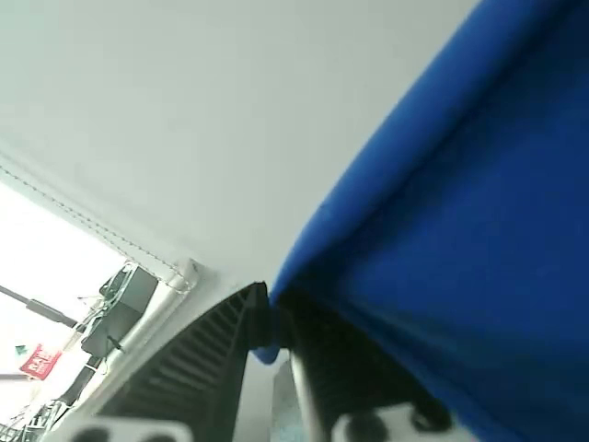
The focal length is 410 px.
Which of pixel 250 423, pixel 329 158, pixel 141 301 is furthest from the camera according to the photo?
pixel 250 423

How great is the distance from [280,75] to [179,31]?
13.8cm

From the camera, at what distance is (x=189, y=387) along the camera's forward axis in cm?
8.7

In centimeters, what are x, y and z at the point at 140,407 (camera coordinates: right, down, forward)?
(-2.9, 3.6, 8.0)

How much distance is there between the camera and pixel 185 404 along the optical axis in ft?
0.270

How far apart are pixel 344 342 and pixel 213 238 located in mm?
569

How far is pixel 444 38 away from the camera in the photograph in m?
0.509

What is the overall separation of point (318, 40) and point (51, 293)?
3.145 feet

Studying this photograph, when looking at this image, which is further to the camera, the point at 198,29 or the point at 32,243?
the point at 32,243

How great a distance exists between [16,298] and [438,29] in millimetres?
1144

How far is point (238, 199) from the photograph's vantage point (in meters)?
0.623

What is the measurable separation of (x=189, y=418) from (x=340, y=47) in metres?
0.517

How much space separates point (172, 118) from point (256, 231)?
20.5 cm

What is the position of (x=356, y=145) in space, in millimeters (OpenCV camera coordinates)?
(88, -106, 573)

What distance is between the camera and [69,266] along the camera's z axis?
1.040 m

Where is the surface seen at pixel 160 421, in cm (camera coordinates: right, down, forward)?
(-2.4, 3.7, 7.7)

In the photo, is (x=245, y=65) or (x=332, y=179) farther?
(x=332, y=179)

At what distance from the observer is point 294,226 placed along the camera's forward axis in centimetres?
63.8

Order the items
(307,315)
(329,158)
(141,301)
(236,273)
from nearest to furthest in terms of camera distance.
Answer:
(307,315)
(329,158)
(236,273)
(141,301)

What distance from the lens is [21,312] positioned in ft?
3.576

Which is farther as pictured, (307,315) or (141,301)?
(141,301)

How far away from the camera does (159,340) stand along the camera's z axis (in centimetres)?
73.9

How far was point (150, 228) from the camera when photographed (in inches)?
25.95
